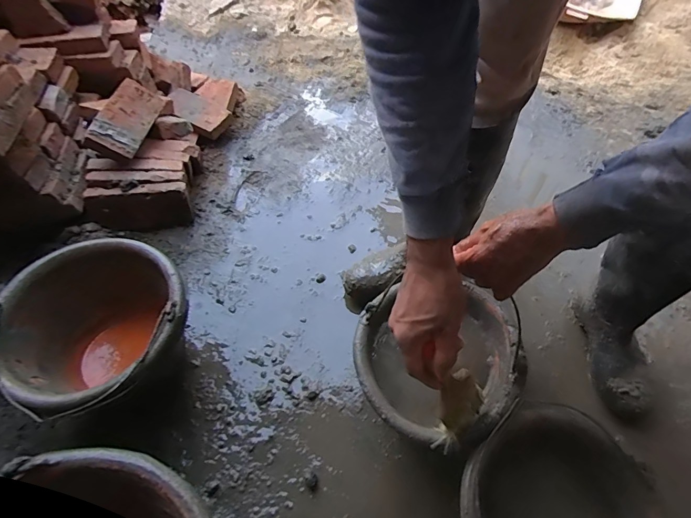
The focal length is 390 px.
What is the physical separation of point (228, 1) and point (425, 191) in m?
2.550

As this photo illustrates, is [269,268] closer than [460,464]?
No

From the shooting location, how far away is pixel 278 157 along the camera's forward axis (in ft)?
3.667

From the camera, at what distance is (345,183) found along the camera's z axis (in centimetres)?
102.3

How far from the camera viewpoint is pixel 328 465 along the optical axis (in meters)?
0.649

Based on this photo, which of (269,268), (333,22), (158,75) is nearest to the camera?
(269,268)

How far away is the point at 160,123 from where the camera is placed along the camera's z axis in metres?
1.005

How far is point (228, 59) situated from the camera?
1.867 meters

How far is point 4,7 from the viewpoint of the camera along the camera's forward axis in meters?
0.945

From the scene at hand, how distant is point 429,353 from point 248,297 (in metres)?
0.524

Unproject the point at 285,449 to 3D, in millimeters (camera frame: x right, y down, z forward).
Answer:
(-96, 315, 666)

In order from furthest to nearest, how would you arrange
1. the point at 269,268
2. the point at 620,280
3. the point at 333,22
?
the point at 333,22
the point at 269,268
the point at 620,280

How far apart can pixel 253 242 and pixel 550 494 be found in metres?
0.742

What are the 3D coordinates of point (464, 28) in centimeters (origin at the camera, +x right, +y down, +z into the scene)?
(9.9, -19.0, 31.5)

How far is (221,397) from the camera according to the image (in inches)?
28.27

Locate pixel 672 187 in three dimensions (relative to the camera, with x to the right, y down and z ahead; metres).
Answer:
(0.279, -0.061, 0.307)

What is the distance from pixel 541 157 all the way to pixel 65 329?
1.148 m

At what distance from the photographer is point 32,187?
32.54 inches

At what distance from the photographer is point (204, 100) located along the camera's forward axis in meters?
1.174

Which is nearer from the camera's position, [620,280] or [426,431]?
[426,431]

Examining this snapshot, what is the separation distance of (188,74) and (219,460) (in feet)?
3.675

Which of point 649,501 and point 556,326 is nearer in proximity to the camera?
point 649,501

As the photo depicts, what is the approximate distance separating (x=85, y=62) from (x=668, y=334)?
1457mm
